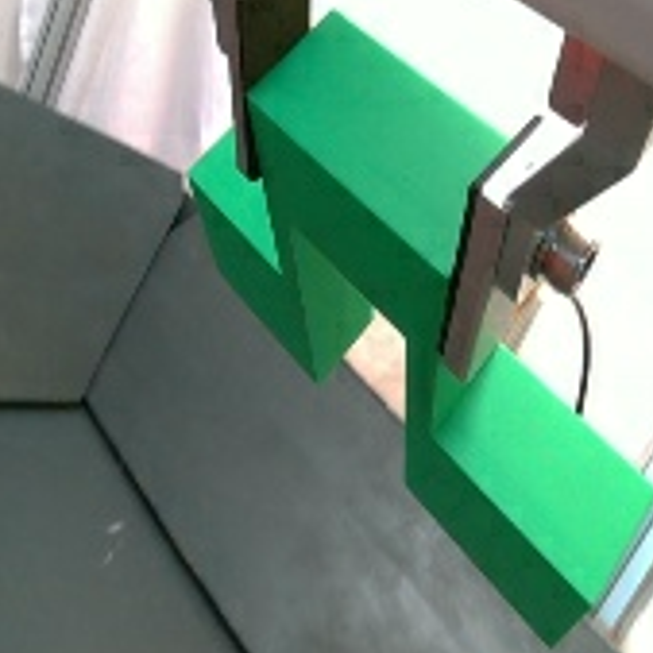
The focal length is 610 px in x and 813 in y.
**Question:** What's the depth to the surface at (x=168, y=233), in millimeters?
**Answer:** Approx. 671 mm.

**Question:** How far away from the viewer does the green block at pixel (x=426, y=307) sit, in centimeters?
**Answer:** Approx. 13.0 cm.

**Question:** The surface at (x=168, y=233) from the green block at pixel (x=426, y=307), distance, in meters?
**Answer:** Approx. 0.580 m.

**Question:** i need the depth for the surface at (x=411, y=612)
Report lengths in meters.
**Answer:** Approx. 0.458 m.

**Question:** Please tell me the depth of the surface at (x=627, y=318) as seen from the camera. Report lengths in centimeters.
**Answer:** Approx. 52.8 cm.

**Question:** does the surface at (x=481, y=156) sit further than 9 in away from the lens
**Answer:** No.

